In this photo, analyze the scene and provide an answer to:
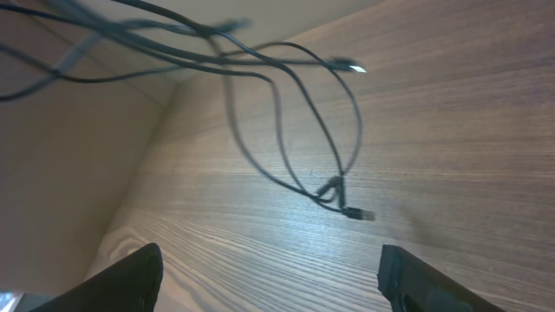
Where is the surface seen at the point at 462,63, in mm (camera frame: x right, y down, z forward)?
(271, -132, 402)

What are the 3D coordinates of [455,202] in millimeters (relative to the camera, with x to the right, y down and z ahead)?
(213, 55, 328)

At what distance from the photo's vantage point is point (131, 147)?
0.956m

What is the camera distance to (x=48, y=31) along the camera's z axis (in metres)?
0.831

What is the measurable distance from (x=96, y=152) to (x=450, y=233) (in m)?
0.950

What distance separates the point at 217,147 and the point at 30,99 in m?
0.559

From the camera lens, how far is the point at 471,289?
28.5 cm

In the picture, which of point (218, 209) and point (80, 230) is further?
point (80, 230)

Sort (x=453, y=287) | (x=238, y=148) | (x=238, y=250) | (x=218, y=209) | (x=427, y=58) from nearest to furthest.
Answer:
(x=453, y=287) → (x=427, y=58) → (x=238, y=250) → (x=218, y=209) → (x=238, y=148)

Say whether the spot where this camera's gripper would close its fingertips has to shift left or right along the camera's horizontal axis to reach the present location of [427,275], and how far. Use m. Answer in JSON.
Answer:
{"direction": "right", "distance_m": 0.039}

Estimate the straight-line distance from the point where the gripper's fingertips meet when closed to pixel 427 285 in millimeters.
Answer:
46

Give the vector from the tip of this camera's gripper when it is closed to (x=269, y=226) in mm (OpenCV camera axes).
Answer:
(-9, 88, 392)

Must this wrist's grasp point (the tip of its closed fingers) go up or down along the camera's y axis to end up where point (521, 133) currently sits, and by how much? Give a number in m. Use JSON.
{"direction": "up", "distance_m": 0.060}

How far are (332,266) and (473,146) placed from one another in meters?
0.237

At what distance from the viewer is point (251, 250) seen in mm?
486

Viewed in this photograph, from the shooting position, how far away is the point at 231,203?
1.893 ft

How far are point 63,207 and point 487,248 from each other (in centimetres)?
99.0

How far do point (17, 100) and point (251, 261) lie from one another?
0.786 m

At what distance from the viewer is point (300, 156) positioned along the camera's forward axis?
517 millimetres

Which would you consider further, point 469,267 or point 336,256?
point 336,256

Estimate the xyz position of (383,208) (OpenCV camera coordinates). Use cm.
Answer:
(14.7, 7.2, 37.9)

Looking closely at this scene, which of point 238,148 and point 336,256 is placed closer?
point 336,256

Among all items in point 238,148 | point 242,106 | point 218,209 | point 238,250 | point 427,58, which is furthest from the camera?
point 242,106

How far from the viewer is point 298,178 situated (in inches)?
19.47

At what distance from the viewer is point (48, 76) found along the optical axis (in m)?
0.812

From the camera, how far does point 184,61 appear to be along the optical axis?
956mm

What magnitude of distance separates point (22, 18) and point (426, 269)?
1.123 m
